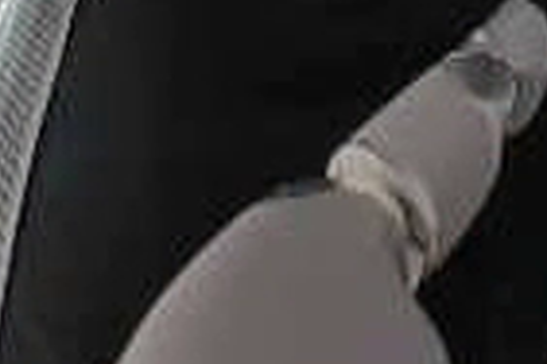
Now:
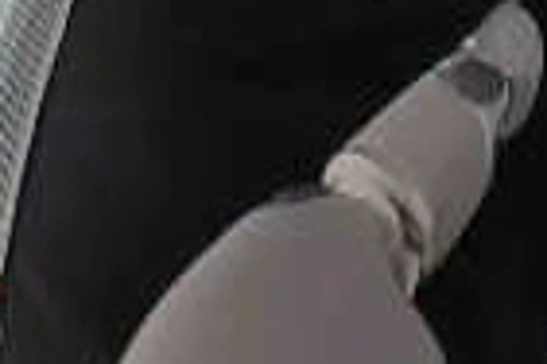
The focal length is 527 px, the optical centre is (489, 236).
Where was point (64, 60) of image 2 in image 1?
[60, 99]
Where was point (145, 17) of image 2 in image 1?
[140, 52]
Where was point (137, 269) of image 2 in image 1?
[137, 312]
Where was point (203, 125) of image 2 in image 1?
[200, 161]
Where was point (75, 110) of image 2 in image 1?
[72, 150]
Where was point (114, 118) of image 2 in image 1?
[111, 157]
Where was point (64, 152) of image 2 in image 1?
[62, 194]
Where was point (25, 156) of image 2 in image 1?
[24, 199]
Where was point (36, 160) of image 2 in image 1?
[35, 203]
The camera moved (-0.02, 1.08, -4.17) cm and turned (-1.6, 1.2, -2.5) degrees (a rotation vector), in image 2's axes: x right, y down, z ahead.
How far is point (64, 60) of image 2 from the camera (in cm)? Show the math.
Match in image 1: (60, 99)
Lens distortion: too large to triangulate
Depth: about 118.2 cm
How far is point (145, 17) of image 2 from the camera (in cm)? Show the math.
Match in image 1: (140, 52)
Lens distortion: too large to triangulate
Depth: about 107.1 cm
